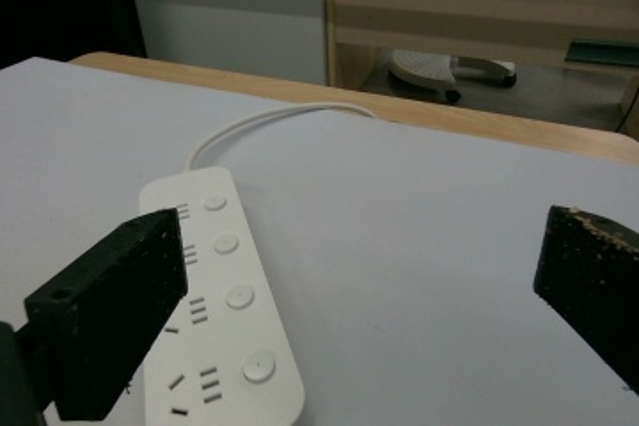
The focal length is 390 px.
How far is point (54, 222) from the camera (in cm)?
29.9
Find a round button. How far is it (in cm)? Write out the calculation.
Pixel: (260, 362)
Edges: (244, 366), (274, 366)
Size in the image = 274 - 244 = 30 px
True size ≈ 1.4 cm
Depth = focal length × true size / size in the image = 390 × 1.4 / 30 = 18.2 cm
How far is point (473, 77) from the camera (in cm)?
194.2
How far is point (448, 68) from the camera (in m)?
1.747
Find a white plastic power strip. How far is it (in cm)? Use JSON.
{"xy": [220, 368], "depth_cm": 17.7}
